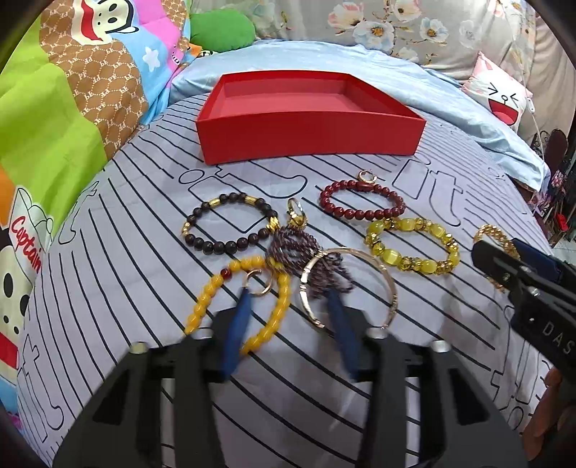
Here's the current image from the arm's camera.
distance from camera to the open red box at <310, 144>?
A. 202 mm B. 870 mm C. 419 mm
A
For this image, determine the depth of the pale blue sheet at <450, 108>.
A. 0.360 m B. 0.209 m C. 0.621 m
A
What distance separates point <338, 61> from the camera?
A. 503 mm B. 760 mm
A
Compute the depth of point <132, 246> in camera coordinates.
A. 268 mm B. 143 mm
B
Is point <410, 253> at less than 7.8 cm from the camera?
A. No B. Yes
A
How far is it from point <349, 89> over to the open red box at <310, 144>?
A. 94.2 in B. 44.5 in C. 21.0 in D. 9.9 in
D
